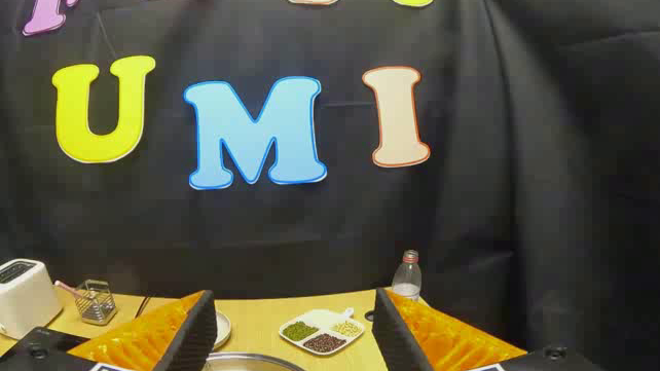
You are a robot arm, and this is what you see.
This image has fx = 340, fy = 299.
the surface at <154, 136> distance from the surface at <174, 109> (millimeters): 95
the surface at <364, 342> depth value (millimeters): 635
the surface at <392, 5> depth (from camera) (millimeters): 871
